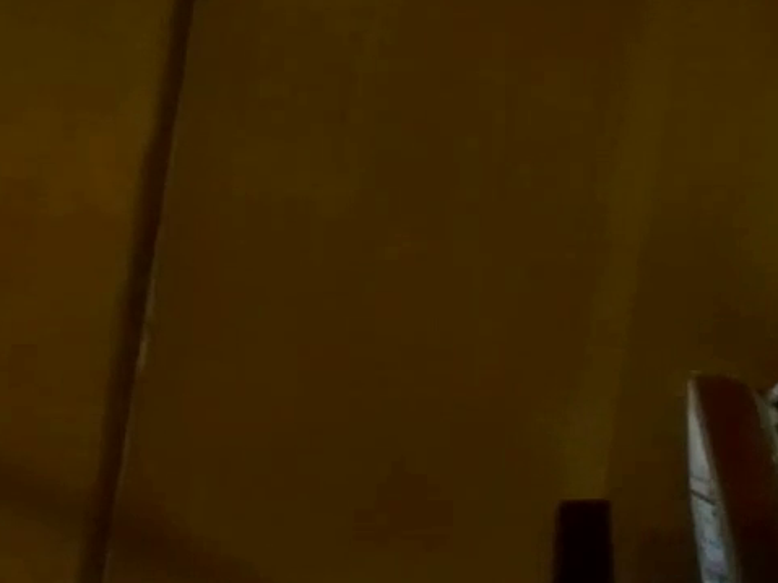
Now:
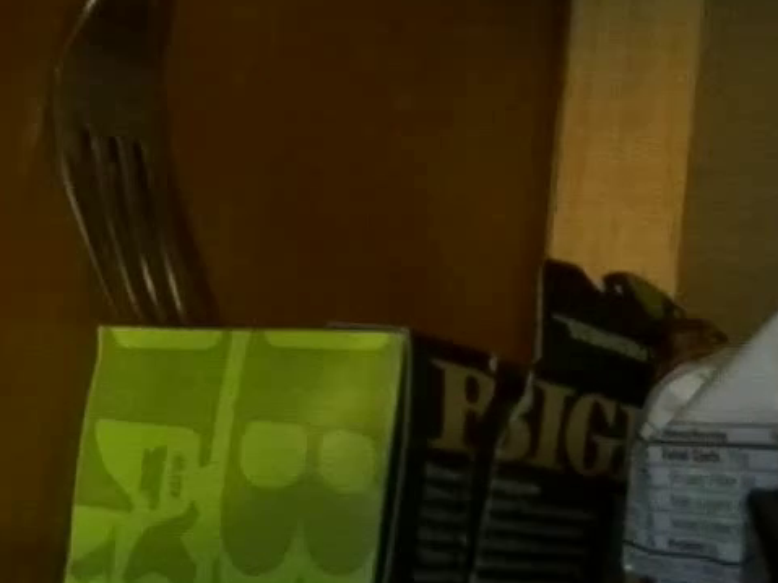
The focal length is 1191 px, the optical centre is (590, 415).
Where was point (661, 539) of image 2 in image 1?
out of view
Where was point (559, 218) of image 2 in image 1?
out of view
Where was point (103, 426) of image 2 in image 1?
out of view
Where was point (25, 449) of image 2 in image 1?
out of view
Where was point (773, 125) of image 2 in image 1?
out of view
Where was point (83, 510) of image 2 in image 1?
out of view
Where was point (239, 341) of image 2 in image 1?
out of view
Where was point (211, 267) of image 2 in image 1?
out of view
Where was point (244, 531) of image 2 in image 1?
out of view
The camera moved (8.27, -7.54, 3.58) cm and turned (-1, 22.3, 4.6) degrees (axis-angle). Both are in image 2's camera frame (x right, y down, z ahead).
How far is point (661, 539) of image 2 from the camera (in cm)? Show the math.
Match in image 1: out of view, so can't triangulate
Estimated depth ≈ 18.5 cm
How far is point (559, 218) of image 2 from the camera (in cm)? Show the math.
Match in image 1: out of view, so can't triangulate
Estimated depth ≈ 34.4 cm
